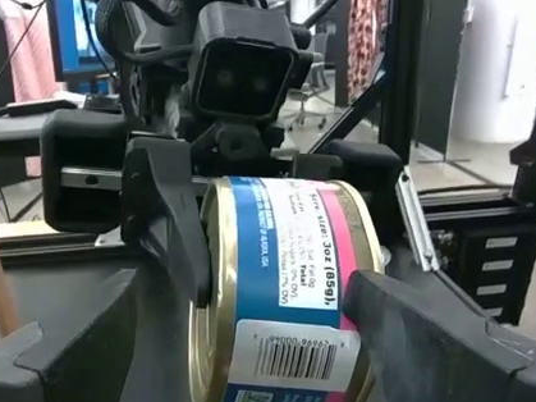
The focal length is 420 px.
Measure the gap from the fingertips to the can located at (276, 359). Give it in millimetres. It's 21 millimetres.
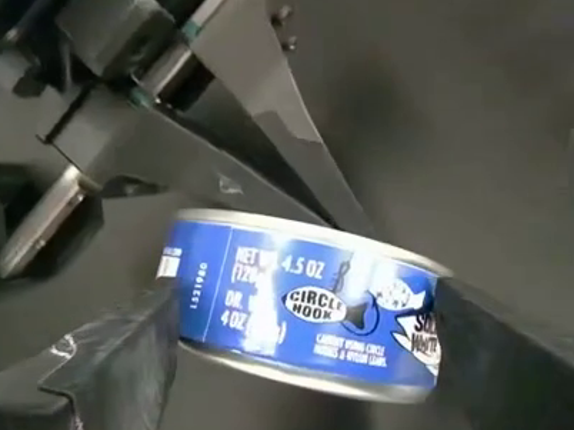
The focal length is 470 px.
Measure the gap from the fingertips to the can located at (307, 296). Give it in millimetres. It's 12 millimetres.
